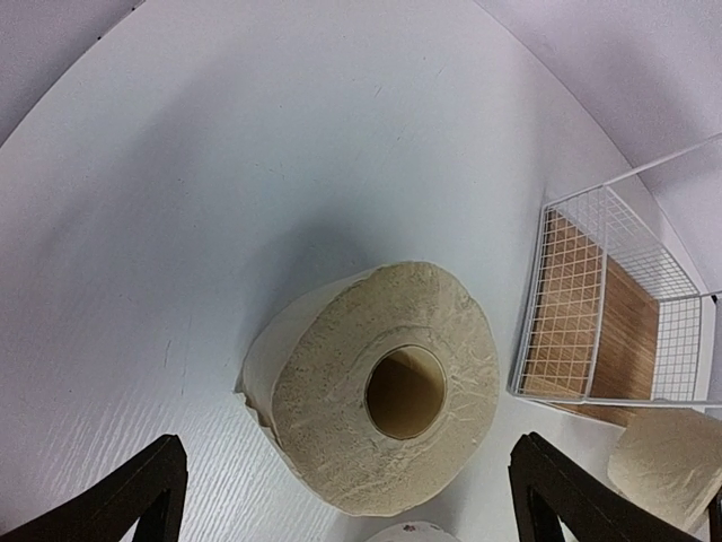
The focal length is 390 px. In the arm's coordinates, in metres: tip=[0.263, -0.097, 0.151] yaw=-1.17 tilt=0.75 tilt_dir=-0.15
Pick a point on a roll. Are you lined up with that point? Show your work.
Roll: pixel (359, 420)
Going straight down, the gripper lands at: (295, 424)
Gap right in the picture ≈ 0.027 m
Gap up in the picture ≈ -0.001 m
Picture right, in the arm's axes = (cos(yaw), sin(yaw)) = (cos(-1.17), sin(-1.17)) = (0.390, -0.921)
Picture up, in the arm's axes = (-sin(yaw), cos(yaw)) = (0.921, 0.390)
Move = gap right × picture right + gap up × picture up = 0.027 × (0.390, -0.921) + (-0.001) × (0.921, 0.390) = (0.010, -0.025) m
New position = tip + move = (0.263, -0.097) + (0.010, -0.025) = (0.273, -0.122) m
Distance to move = √(0.010² + (-0.025)²) = 0.027 m
Lined up (within 0.02 m)? 0.027 ≥ 0.02, so no
